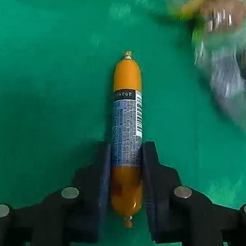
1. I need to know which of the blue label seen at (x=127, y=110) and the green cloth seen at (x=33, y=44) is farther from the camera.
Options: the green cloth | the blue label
the green cloth
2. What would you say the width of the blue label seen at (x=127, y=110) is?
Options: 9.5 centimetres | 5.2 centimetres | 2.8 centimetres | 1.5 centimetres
1.5 centimetres
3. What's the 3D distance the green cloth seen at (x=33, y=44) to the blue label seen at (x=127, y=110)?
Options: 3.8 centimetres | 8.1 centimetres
8.1 centimetres
